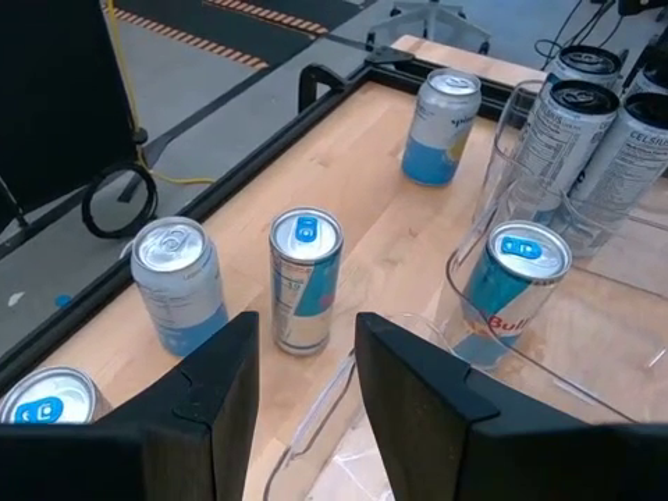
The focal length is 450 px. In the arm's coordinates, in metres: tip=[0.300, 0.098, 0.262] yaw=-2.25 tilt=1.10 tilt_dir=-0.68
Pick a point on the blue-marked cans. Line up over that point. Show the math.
Blue-marked cans: pixel (304, 279)
Going straight down, the gripper lands: below the image
Offset right in the image ≈ 0.010 m
Offset up in the image ≈ 0.144 m
Image right, in the arm's axes = (cos(yaw), sin(yaw)) = (cos(-2.25), sin(-2.25)) = (-0.628, -0.778)
Image up, in the arm's axes = (-sin(yaw), cos(yaw)) = (0.778, -0.628)
Move = offset right × image right + offset up × image up = 0.010 × (-0.628, -0.778) + 0.144 × (0.778, -0.628) = (0.106, -0.098) m
Goal = tip + move = (0.300, 0.098) + (0.106, -0.098) = (0.406, 0.000) m
Length of the move = √(0.106² + (-0.098)²) = 0.144 m
Lined up already (within 0.02 m)? 0.144 ≥ 0.02, so no
